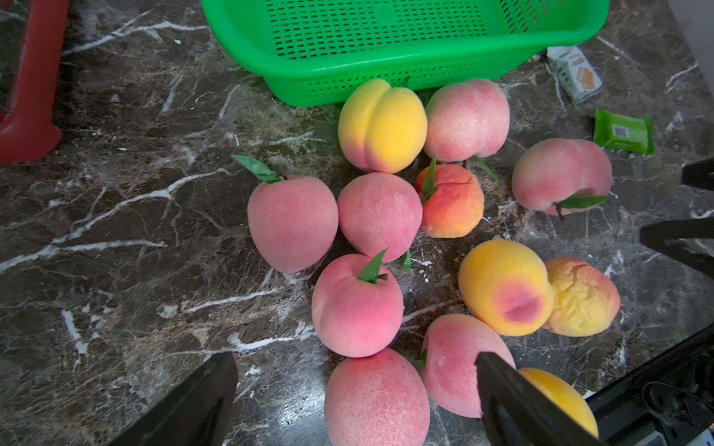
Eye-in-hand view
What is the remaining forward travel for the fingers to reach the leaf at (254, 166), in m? Along the gripper's pointing direction, the leaf at (254, 166) lies ahead of the fingertips by 0.133 meters.
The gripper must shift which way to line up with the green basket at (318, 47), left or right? To center on the green basket at (318, 47), the arm must translate left.
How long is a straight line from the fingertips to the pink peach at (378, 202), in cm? The gap from the gripper tips to the pink peach at (378, 202) is around 12.8 centimeters.
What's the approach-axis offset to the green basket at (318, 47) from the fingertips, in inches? In the gripper's forward direction, the gap from the tips to the green basket at (318, 47) measures 10.9 inches.
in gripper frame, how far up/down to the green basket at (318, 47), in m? For the arm to point straight at the green basket at (318, 47), its up/down shift in the end effector's frame is 0.126 meters up.
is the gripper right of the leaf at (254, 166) Yes
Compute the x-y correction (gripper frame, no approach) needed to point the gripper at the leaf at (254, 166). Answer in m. In the gripper frame, pointing the fingers straight at the leaf at (254, 166) calls for a shift of 0.079 meters left and 0.035 meters up.
